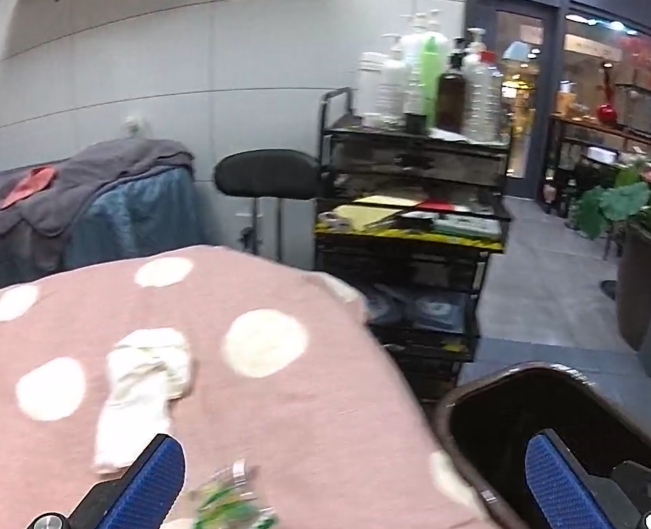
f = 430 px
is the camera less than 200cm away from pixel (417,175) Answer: yes
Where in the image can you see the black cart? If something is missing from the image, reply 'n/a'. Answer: (410,209)
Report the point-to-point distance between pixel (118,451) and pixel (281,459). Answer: ~12.2cm
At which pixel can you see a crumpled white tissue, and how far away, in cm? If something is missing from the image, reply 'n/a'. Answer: (141,387), 29.5cm
